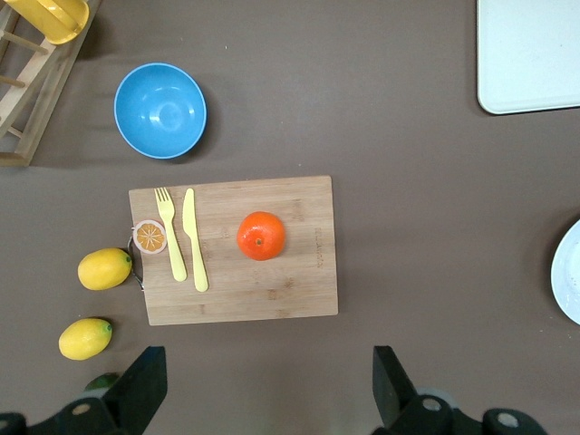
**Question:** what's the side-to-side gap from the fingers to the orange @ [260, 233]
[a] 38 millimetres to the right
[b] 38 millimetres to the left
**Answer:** [b] 38 millimetres to the left

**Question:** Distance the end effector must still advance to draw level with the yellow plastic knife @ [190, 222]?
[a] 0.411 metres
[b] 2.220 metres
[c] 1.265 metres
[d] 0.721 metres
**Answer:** [a] 0.411 metres

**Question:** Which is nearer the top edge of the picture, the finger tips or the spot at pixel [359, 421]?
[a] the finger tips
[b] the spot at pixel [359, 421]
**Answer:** [a] the finger tips

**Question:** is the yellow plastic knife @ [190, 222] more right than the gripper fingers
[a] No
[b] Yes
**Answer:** [a] No

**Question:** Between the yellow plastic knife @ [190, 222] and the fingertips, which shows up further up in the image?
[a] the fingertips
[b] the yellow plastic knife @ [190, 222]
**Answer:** [b] the yellow plastic knife @ [190, 222]

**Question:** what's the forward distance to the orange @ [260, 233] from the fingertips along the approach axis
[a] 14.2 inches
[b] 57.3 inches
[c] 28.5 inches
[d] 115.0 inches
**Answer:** [a] 14.2 inches

